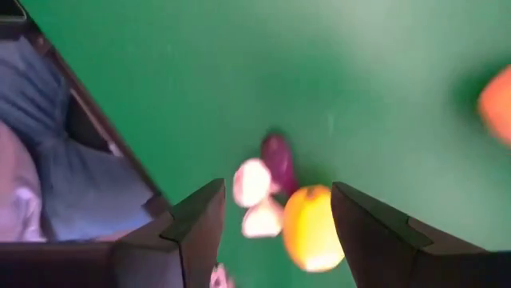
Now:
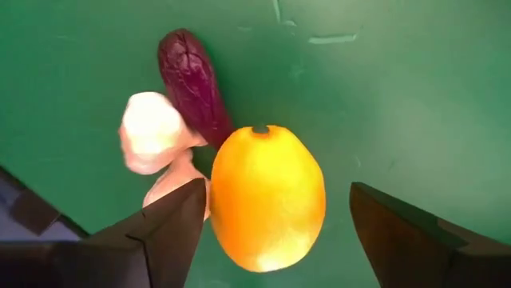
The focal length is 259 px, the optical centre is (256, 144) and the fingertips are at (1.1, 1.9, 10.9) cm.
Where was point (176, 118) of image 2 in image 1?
[268, 177]
